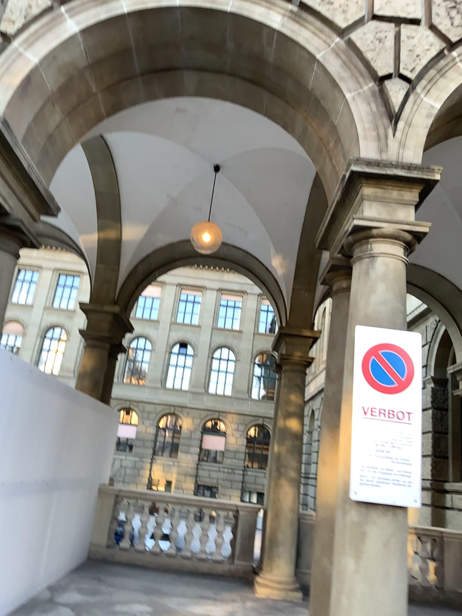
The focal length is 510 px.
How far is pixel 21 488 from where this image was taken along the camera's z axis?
440cm

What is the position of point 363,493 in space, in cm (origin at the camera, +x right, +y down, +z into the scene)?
(75, 107, 287)

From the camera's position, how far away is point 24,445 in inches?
175

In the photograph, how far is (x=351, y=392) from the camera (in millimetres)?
3092

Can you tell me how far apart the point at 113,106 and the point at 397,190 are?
112 inches

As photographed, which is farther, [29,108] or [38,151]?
[38,151]

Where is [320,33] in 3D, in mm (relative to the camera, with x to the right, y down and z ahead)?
(673, -2005, 3832)

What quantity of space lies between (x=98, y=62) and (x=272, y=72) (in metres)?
1.47

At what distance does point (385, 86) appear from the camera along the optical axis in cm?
370

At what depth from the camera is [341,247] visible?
12.7ft

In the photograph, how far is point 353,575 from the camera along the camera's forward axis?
277 cm

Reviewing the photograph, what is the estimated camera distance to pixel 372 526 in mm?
2783

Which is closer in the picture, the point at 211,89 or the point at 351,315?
the point at 351,315

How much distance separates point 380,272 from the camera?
10.8 ft

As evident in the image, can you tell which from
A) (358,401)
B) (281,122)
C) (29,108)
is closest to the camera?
(358,401)

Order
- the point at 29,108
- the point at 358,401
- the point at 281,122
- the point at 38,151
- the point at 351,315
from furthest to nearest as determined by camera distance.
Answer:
the point at 281,122, the point at 38,151, the point at 29,108, the point at 351,315, the point at 358,401

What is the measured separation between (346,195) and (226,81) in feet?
5.80

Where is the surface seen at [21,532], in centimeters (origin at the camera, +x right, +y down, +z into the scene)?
(-179, 198, 440)

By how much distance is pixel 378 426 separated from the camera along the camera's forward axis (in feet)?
9.77

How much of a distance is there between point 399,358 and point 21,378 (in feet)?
9.98

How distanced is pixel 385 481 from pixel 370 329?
0.88 meters

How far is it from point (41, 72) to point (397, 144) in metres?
2.70

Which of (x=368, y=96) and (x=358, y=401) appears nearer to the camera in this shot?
(x=358, y=401)
